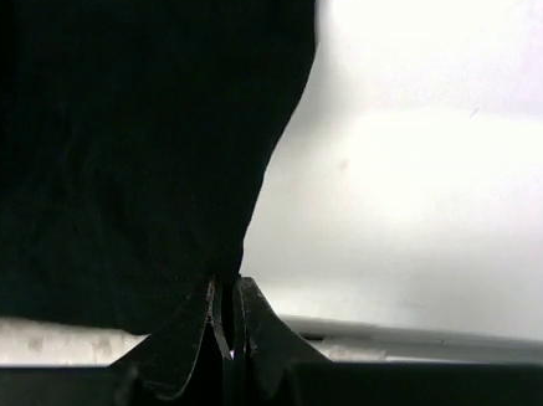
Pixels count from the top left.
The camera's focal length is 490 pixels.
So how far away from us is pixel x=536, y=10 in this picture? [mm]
Roughly 220 mm.

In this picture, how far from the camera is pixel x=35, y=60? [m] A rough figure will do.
The camera is 0.21 m from pixel x=35, y=60.

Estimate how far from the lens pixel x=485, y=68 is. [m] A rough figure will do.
0.23 m or so.

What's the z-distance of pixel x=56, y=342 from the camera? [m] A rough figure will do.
It's 0.29 m away.

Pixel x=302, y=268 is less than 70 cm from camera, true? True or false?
true

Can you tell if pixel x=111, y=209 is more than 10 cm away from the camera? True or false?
true

